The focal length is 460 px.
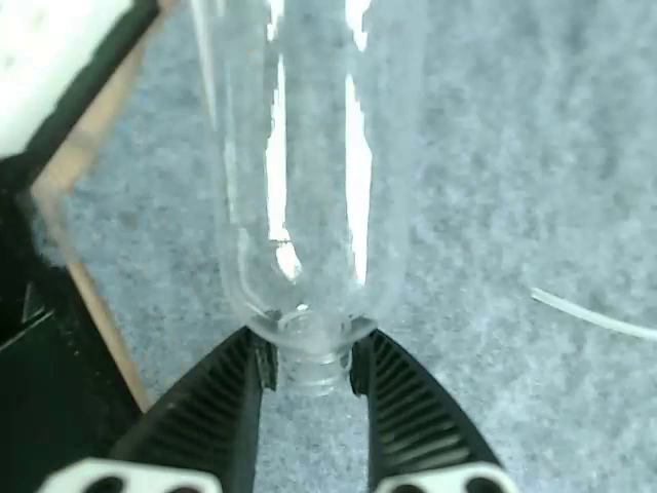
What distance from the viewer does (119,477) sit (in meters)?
0.072

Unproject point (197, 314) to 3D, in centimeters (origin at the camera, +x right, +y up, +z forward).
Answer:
(-4.2, -2.0, 13.7)

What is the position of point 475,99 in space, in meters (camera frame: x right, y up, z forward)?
(0.034, 0.037, 0.117)

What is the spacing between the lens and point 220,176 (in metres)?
0.124

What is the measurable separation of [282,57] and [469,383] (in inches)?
4.16

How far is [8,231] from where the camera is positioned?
0.130 metres

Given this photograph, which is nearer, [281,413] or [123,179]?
[123,179]

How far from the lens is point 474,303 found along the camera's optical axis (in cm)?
13.4

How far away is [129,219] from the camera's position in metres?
0.128

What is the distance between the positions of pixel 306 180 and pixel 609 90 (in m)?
0.079

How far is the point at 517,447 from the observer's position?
0.485ft

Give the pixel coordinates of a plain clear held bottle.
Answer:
[309,185]

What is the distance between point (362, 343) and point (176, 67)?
8.4 cm

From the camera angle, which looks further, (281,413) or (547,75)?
(281,413)

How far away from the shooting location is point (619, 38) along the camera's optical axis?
0.367 ft

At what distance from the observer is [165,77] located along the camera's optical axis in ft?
0.383

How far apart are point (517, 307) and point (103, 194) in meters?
0.120
